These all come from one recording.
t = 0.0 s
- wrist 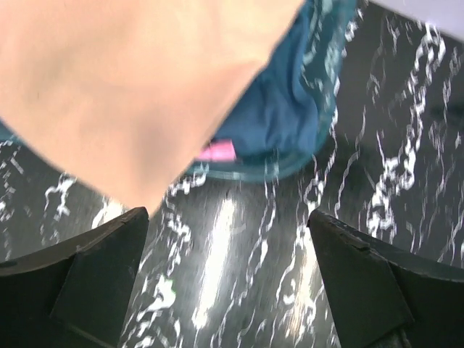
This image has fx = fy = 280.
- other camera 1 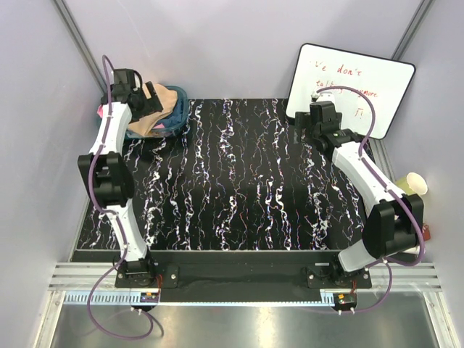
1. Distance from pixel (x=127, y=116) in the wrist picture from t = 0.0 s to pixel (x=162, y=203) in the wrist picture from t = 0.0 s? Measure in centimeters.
14 cm
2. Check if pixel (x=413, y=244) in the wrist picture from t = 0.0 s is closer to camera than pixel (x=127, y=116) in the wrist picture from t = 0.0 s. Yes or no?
no
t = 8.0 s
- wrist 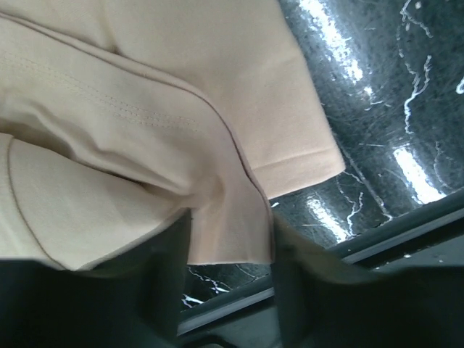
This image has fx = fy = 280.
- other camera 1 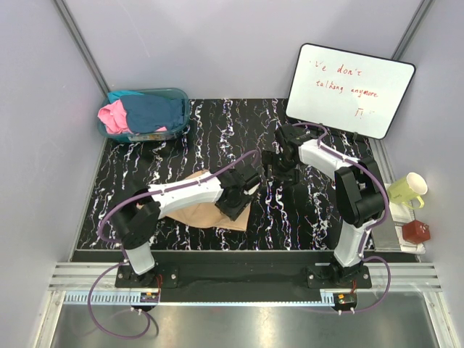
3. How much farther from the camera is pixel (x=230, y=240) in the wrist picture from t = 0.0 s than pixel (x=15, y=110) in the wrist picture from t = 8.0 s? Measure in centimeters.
20 cm
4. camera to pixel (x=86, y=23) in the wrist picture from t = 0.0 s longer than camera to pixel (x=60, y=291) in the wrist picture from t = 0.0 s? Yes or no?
yes
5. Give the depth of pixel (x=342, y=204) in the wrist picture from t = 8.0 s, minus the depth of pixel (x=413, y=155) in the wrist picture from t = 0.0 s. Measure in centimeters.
-19 cm
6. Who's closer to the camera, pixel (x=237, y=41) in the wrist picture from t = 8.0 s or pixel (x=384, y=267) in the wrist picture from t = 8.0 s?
pixel (x=237, y=41) in the wrist picture from t = 8.0 s
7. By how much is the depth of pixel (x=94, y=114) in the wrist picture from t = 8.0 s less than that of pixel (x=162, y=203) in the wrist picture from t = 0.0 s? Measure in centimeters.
19 cm
